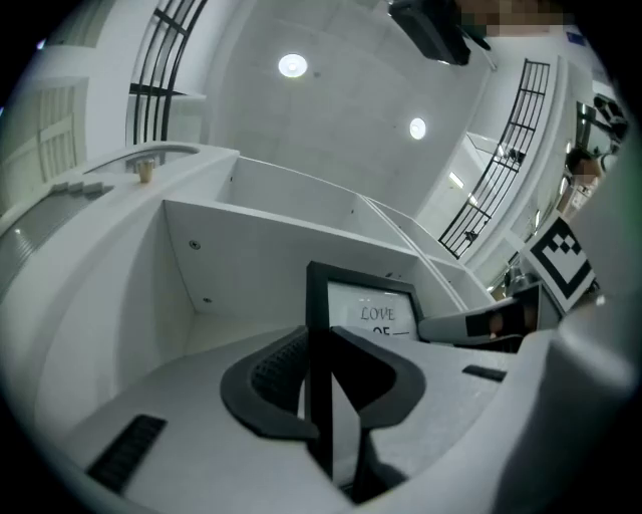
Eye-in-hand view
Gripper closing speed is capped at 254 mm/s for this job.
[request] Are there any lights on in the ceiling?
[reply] Yes, round ceiling lights are on.
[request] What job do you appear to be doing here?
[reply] I seem to be picking up or placing a black-framed sign at a white shelf.
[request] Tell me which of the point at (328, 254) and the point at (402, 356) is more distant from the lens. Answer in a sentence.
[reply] The point at (328, 254) is more distant.
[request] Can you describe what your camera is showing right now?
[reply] A fisheye view shows black gripper fingers around a dark-framed sign in front of a white shelf unit, with ceiling lights and black window-like bars in the background.
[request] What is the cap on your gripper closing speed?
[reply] My gripper closing speed is capped at 254 mm/s.
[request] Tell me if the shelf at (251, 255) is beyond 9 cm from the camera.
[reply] yes
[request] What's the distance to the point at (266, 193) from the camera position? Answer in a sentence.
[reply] The point at (266, 193) sits about 41.4 cm away.
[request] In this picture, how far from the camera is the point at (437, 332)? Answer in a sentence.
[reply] I'd estimate 11.9 cm.
